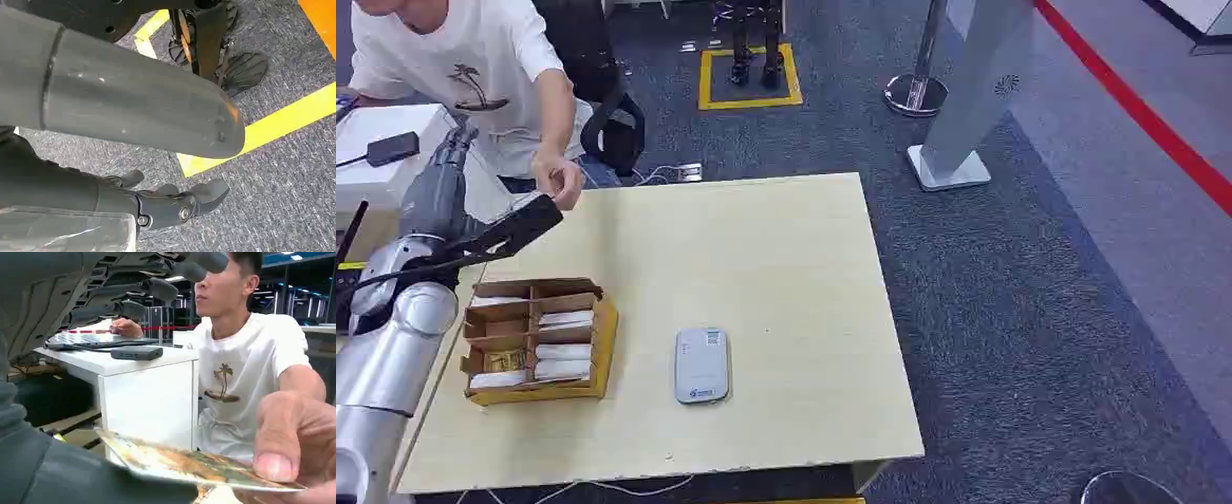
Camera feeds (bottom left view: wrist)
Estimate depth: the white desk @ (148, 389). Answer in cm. 34 centimetres.
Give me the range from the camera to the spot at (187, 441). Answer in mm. 425 millimetres.
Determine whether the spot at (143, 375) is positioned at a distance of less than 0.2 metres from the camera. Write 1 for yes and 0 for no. 0
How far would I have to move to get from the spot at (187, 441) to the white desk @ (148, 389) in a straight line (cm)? 15 centimetres.
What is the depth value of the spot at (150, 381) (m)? 0.35 metres.
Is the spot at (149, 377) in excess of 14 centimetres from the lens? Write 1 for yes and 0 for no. 1
